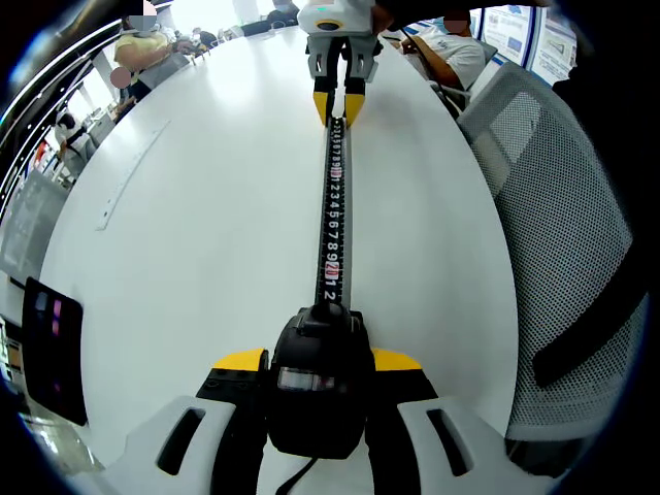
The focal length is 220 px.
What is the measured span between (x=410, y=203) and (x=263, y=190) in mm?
157

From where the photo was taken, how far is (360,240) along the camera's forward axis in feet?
0.641

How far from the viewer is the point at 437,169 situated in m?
0.223

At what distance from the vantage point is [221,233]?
0.209 metres

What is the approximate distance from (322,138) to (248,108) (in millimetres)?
185

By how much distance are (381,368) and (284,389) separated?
0.152 feet

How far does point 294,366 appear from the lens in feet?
0.232

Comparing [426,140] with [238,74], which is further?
[238,74]

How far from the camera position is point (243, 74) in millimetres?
414

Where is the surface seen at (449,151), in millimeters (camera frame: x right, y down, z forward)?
(167, -135, 235)

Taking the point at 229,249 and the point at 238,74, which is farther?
the point at 238,74

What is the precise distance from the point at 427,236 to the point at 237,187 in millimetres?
212

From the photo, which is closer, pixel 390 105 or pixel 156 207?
pixel 156 207

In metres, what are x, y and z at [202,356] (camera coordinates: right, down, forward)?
(-0.111, 0.095, 0.161)

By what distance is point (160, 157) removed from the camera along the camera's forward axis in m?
0.293

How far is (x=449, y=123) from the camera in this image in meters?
0.261

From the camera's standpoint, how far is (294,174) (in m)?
0.232
